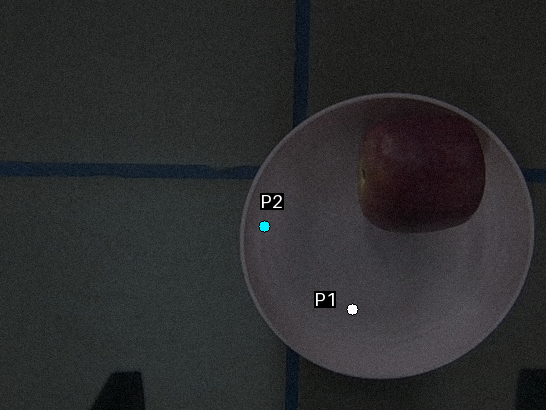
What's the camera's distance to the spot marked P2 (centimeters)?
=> about 41.9 cm
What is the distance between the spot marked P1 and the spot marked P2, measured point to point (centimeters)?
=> about 8.9 cm
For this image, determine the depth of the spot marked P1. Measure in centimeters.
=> about 43.9 cm
